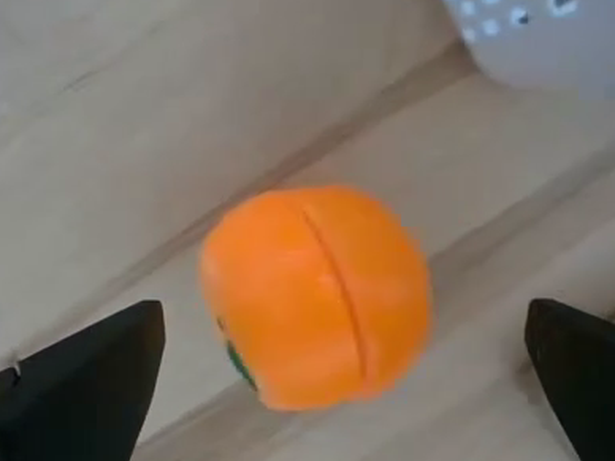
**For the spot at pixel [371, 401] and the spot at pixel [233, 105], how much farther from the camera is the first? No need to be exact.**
roughly 24 millimeters

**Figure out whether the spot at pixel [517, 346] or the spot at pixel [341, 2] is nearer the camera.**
the spot at pixel [341, 2]

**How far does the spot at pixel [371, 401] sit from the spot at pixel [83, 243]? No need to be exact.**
roughly 100 millimeters

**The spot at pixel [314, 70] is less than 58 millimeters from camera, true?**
no

